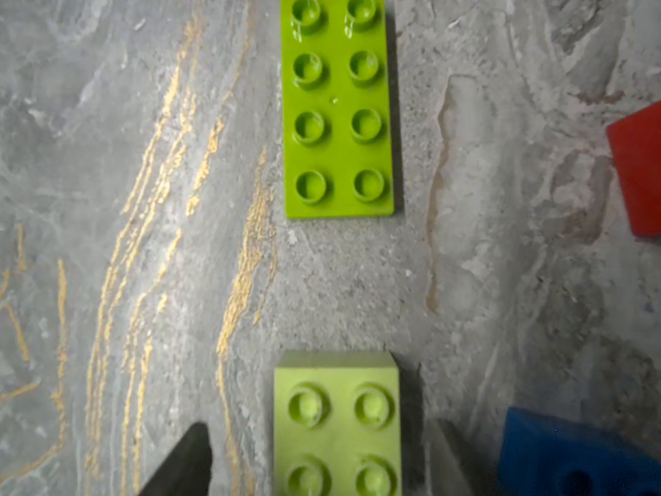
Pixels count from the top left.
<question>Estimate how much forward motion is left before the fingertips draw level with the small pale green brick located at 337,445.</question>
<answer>Around 0.6 cm forward.</answer>
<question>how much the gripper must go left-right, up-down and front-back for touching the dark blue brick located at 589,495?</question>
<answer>About 6.2 cm right, 1.0 cm down and 0.3 cm back.</answer>
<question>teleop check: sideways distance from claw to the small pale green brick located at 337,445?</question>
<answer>Close to 0.3 cm right.</answer>
